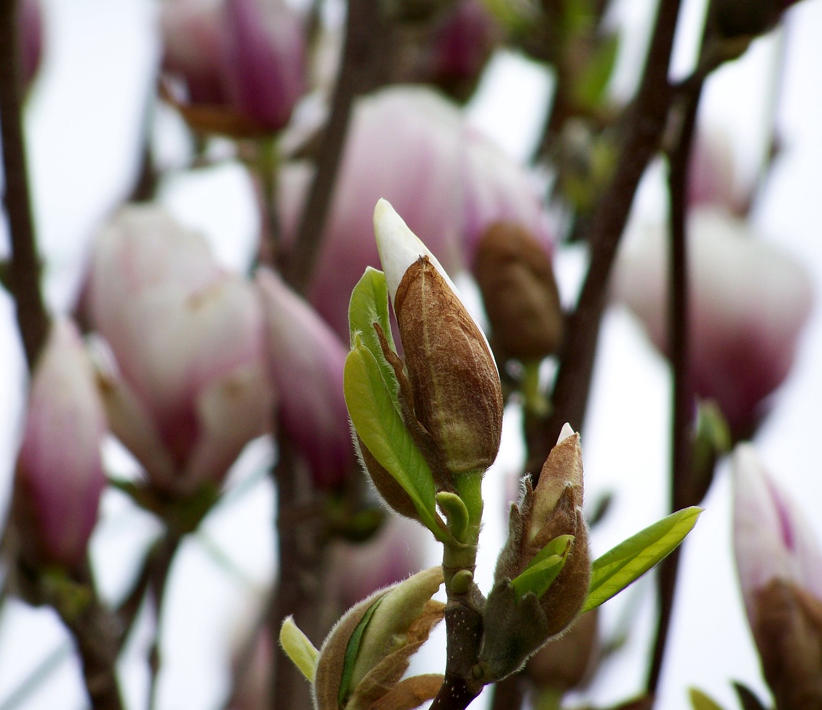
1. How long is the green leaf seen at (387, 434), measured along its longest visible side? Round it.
About 0.03 m, I think.
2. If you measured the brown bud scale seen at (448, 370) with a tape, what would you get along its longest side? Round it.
I make the brown bud scale seen at (448, 370) about 0.04 m.
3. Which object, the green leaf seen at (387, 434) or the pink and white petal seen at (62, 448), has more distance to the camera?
The more distant is the pink and white petal.
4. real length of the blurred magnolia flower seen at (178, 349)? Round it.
Looks like 0.07 m.
